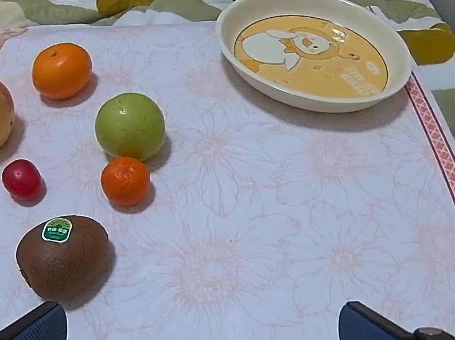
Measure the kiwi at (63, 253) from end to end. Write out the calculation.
Real size: about 5.0 cm
Edge pixels: (48, 221), (82, 290)
Size in the image = sqrt((82 - 48)^2 + (290 - 221)^2) = 77 px
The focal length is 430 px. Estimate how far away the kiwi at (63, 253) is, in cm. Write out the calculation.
Distance from the camera = focal length * real size / size in the image = 430 * 5.0 / 77 = 27.9 cm
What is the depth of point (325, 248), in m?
0.30
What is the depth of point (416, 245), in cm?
29.9
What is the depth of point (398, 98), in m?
0.39
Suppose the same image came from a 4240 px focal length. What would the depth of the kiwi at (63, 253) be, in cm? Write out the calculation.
Distance from the camera = focal length * real size / size in the image = 4240 * 5.0 / 77 = 275.3 cm
